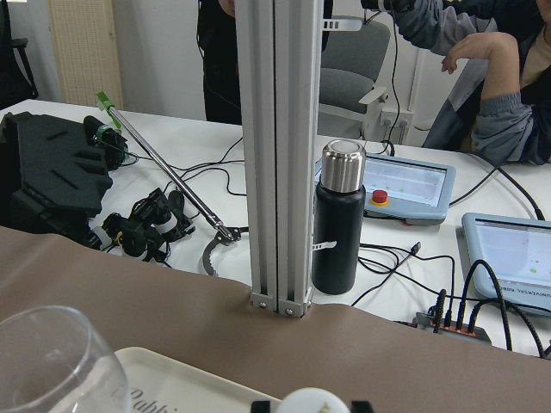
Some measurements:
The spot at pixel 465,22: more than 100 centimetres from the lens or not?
Yes
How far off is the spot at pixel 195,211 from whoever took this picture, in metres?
0.819 metres
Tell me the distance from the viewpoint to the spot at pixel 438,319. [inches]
19.0 inches
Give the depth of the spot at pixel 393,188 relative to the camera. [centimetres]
83.7 centimetres
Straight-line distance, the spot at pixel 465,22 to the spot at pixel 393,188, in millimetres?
767 millimetres
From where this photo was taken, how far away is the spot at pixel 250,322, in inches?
17.9 inches
